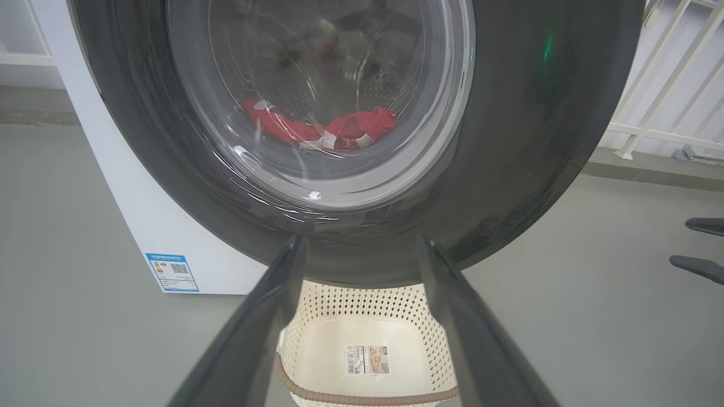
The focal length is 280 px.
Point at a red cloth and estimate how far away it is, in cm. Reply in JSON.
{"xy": [355, 130], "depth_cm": 44.7}
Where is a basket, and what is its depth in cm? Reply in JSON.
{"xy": [363, 356], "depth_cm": 54.4}
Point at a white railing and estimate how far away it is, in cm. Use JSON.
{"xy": [654, 128], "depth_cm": 142.6}
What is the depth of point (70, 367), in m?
0.453
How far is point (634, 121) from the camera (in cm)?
141.8
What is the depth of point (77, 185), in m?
0.813
